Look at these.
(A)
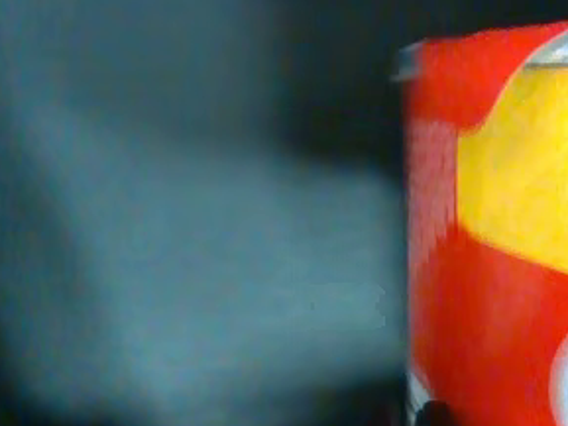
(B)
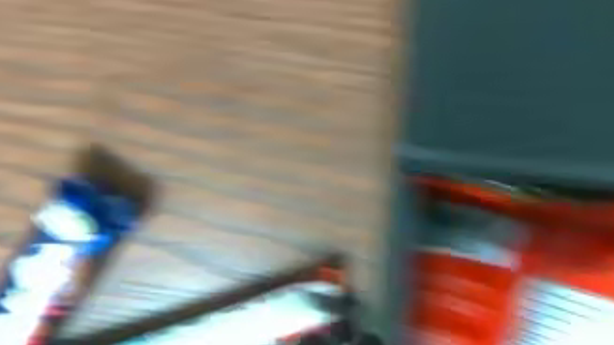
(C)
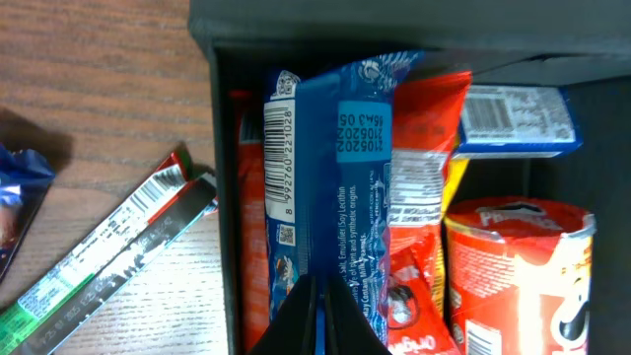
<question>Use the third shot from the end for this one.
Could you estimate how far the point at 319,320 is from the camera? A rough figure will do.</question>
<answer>150 millimetres</answer>
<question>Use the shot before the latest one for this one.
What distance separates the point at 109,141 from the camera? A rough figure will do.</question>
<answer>257 millimetres</answer>
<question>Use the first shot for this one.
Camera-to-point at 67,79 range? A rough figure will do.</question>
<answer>146 millimetres</answer>
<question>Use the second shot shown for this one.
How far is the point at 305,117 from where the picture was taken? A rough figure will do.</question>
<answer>247 millimetres</answer>
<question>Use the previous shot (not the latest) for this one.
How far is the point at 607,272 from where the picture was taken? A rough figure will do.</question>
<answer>185 millimetres</answer>
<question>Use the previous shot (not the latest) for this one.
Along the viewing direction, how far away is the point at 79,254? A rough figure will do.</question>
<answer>243 millimetres</answer>
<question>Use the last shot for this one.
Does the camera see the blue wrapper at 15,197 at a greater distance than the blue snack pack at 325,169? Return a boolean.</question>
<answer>True</answer>
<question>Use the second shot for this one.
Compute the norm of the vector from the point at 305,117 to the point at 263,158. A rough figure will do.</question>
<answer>24 millimetres</answer>
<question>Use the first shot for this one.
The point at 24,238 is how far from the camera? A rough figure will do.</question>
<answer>155 millimetres</answer>
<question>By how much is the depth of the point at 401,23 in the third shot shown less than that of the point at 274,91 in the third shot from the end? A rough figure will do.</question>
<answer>38 millimetres</answer>
